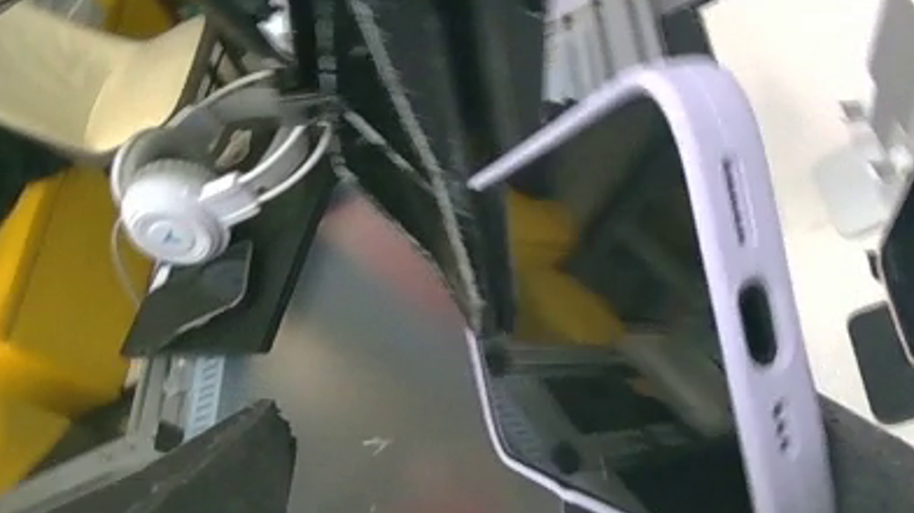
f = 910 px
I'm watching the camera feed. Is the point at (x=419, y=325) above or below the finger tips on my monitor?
above

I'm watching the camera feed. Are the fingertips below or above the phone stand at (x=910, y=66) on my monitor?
below

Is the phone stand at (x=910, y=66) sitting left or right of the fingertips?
right

